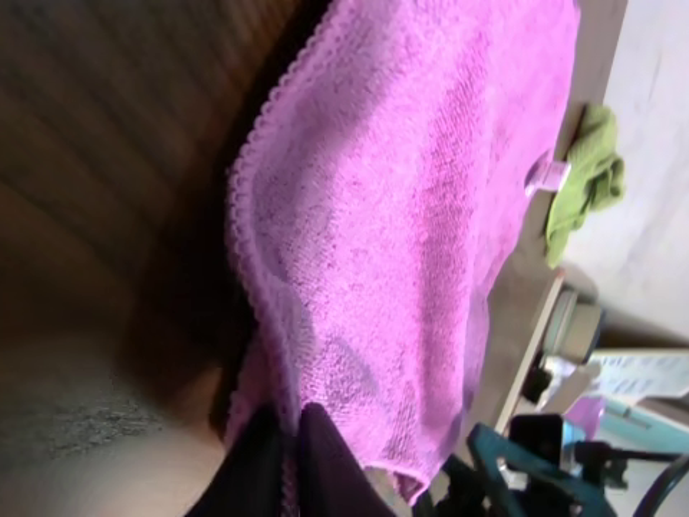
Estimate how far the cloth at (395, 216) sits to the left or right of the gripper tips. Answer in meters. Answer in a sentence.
Lining my fingers up with the cloth at (395, 216) takes a sideways move of 0.04 meters to the right.

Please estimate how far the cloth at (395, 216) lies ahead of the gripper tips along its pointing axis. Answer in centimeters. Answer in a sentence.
Depth-wise, along the approach, the cloth at (395, 216) lies in front of the fingers by 7 centimeters.

